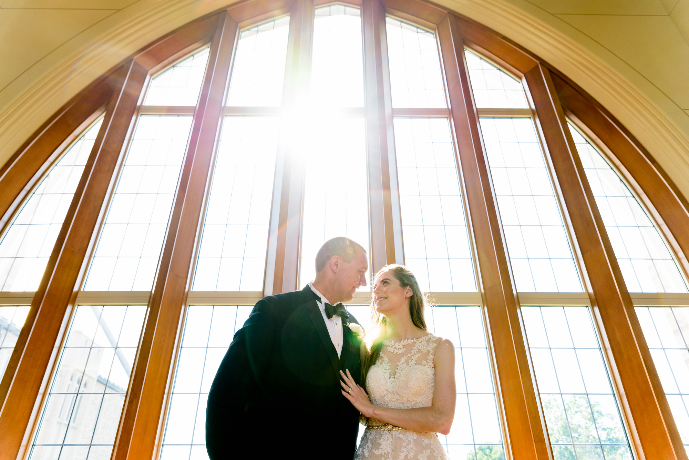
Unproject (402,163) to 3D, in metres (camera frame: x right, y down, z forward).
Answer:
(0.75, -0.86, 5.01)

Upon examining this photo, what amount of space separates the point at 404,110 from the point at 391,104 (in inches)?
10.4

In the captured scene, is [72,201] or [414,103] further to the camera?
[414,103]

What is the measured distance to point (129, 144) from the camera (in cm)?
514

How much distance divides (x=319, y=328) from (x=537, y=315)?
10.5 ft

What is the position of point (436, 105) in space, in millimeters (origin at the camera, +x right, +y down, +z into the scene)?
(1291, -1749, 5434)

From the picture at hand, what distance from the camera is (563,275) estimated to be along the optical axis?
14.2 ft

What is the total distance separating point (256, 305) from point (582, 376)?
359 cm

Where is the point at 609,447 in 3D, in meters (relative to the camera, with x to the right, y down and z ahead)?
(2.40, 1.97, 3.51)

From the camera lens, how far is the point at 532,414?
345cm

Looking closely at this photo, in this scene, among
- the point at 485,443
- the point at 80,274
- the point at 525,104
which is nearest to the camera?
the point at 485,443

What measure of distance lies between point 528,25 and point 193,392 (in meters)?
6.26

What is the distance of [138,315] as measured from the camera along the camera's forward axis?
4.10 metres

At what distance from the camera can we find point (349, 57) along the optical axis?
581 cm

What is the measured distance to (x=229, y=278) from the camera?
4281 millimetres

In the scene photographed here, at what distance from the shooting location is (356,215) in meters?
4.59

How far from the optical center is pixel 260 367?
5.35 feet

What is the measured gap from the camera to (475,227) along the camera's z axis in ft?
14.5

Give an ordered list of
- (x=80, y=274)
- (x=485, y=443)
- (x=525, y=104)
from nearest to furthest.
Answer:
(x=485, y=443) → (x=80, y=274) → (x=525, y=104)

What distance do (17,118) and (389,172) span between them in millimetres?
4630

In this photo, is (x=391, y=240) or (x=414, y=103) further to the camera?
(x=414, y=103)

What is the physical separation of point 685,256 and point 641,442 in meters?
2.19

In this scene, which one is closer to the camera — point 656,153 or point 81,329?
point 81,329
